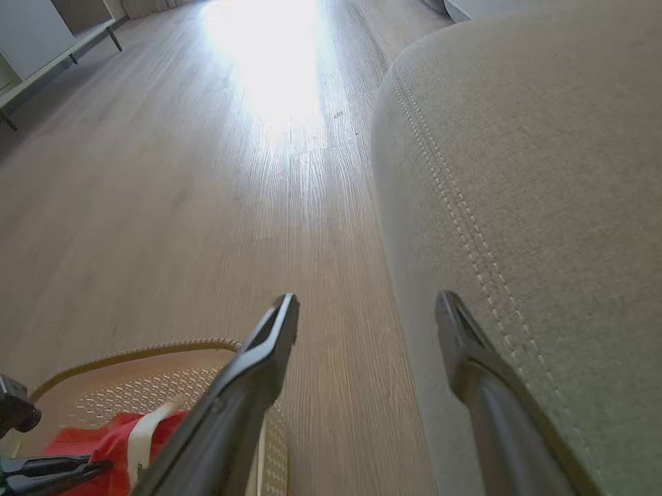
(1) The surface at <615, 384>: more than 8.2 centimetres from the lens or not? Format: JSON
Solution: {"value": true}
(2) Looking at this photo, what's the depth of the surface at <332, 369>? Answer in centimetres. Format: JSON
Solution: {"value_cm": 48.7}
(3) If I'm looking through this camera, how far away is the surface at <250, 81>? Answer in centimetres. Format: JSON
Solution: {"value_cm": 132.1}
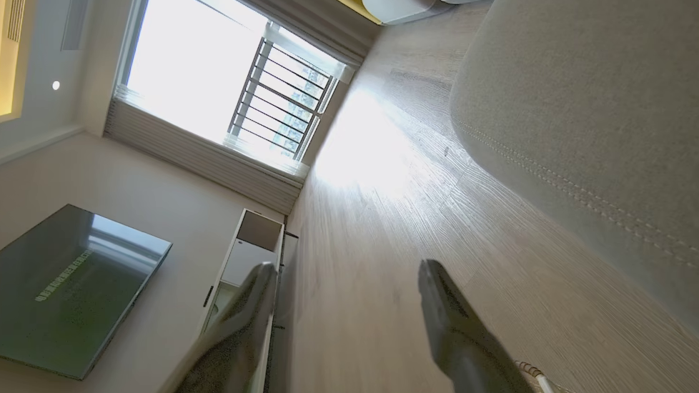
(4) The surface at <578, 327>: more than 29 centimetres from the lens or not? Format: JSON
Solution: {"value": true}
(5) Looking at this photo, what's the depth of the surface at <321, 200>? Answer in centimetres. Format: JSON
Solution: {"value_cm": 260.9}
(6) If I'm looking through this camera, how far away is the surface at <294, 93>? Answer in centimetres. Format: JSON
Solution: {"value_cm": 357.4}
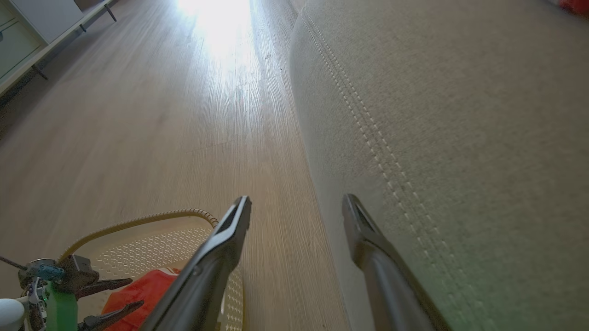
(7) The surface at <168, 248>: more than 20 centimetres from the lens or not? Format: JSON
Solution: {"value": true}
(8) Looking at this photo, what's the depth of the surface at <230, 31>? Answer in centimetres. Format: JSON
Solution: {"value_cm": 121.4}
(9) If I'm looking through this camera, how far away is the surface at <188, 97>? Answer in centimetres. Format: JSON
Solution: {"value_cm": 86.4}
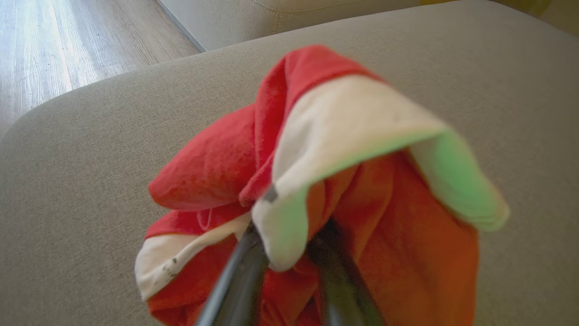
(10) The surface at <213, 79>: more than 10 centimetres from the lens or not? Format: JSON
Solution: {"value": true}
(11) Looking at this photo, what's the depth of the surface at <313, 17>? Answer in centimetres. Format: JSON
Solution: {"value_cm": 43.8}
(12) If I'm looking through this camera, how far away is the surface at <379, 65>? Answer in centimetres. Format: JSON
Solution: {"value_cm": 28.4}
